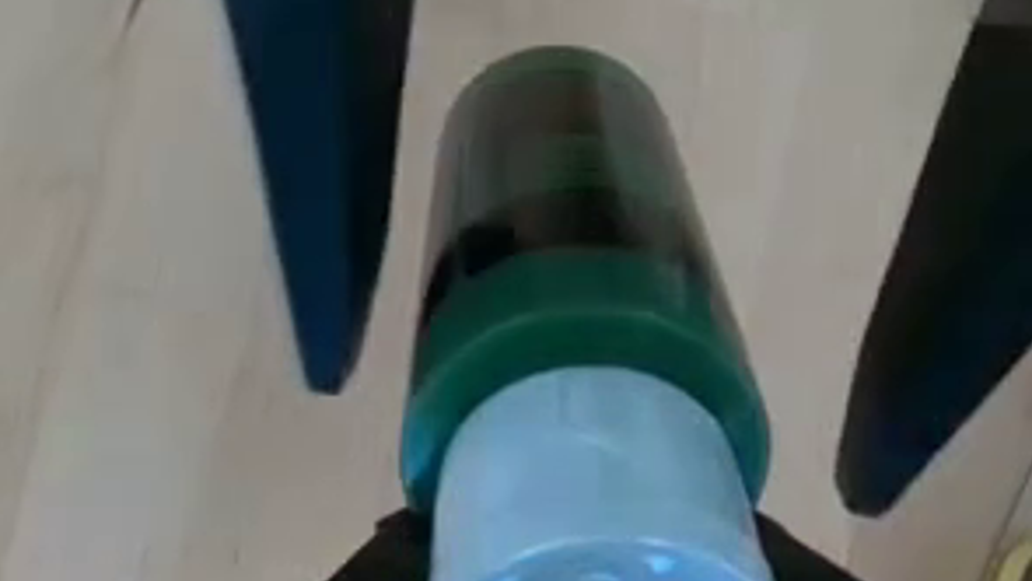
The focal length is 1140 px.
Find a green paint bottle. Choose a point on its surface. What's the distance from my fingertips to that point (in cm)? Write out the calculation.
Where the fingertips would meet: pixel (590, 567), depth ≈ 10.9 cm
Green paint bottle: pixel (582, 435), depth ≈ 8.8 cm
Forward = object depth − fingertip depth = 8.8 − 10.9 = -2.1 cm
Right of the fingertips ≈ -0.3 cm
Down from the fingertips ≈ -1.4 cm
Straight-line distance = √(forward² + right² + down²) = √((-2.1)² + (-0.3)² + (-1.4)²) = 2.5 cm
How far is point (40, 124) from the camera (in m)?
0.311
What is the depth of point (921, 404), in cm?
11.4
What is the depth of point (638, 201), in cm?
11.7
